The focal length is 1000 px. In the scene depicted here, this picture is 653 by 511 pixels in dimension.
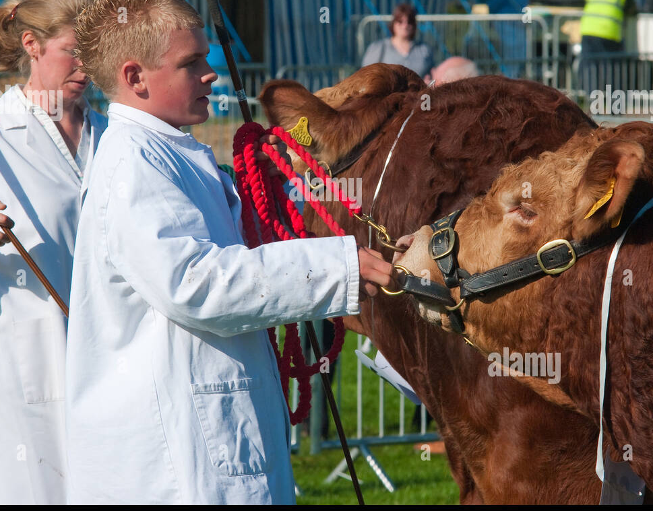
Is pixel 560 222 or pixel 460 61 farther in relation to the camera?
pixel 460 61

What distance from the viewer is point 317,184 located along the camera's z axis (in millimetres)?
3437

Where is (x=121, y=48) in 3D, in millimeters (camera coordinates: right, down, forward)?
(-508, -515, 2468)

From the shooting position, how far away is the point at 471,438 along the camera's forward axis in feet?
10.6

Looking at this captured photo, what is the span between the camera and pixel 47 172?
133 inches

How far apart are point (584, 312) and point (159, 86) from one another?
1.20 meters

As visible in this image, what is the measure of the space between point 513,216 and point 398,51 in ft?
29.4

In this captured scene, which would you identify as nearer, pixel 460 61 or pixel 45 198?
pixel 45 198

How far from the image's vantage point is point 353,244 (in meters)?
2.38

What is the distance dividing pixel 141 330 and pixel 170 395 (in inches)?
7.0

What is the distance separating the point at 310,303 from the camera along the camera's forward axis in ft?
7.65

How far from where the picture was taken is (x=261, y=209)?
2743mm

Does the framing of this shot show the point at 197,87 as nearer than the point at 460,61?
Yes

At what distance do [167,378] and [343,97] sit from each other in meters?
1.62

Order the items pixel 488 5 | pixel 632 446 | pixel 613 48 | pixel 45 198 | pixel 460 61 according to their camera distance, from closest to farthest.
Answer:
pixel 632 446
pixel 45 198
pixel 460 61
pixel 613 48
pixel 488 5

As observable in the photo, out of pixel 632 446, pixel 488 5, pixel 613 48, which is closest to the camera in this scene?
pixel 632 446

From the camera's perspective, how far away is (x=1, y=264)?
3.29 m

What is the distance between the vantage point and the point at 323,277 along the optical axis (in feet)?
7.65

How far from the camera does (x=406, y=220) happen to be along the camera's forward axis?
10.6ft

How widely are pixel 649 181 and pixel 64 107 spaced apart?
2.07 m

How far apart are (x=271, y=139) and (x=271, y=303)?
713 millimetres

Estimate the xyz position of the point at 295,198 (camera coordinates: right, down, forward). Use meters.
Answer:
(-0.11, -0.21, 3.59)

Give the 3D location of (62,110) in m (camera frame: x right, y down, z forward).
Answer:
(-0.92, -0.51, 3.48)
